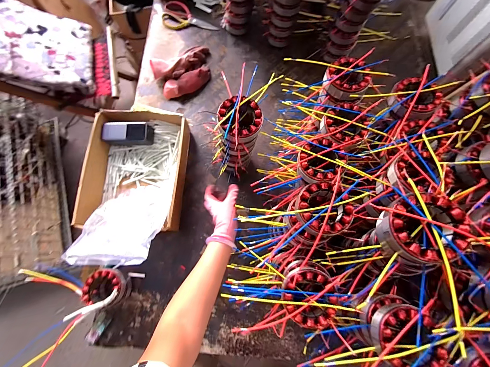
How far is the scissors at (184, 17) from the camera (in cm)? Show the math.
Edge pixels: (165, 26), (218, 27)
Physical size parallel to the image plane ≈ 18.6 cm
Size in pixels = sqrt((218 - 165)^2 + (27 - 26)^2) = 53 px
Focal length ≈ 230 px
Depth = focal length * physical size / size in pixels = 230 * 18.6 / 53 = 80.7 cm
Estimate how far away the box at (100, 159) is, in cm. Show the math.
Edge pixels: (161, 113), (161, 231)
Physical size parallel to the image plane ≈ 32.1 cm
Size in pixels = 231 - 113 = 118 px
Depth = focal length * physical size / size in pixels = 230 * 32.1 / 118 = 62.6 cm
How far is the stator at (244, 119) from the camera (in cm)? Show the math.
Edge pixels: (216, 117), (262, 117)
Physical size parallel to the image plane ≈ 8.9 cm
Size in pixels = 262 - 216 = 46 px
Depth = focal length * physical size / size in pixels = 230 * 8.9 / 46 = 44.5 cm
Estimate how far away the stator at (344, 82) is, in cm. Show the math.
Edge pixels: (322, 79), (371, 79)
Physical size parallel to the image plane ≈ 10.0 cm
Size in pixels = 371 - 322 = 49 px
Depth = focal length * physical size / size in pixels = 230 * 10.0 / 49 = 46.9 cm
